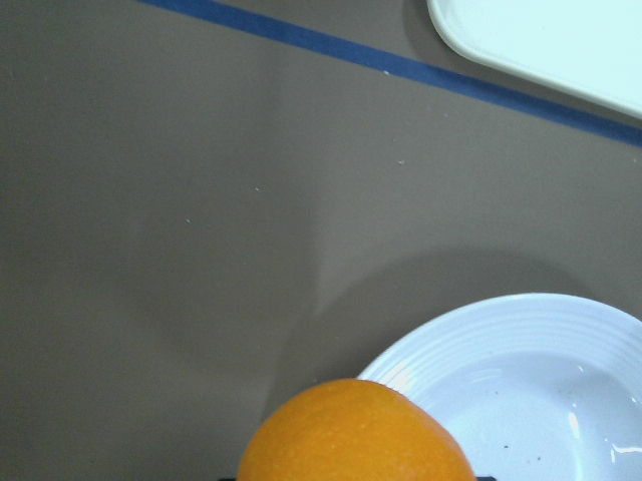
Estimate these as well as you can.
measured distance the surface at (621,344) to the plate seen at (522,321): 2 in
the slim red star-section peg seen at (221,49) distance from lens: not found
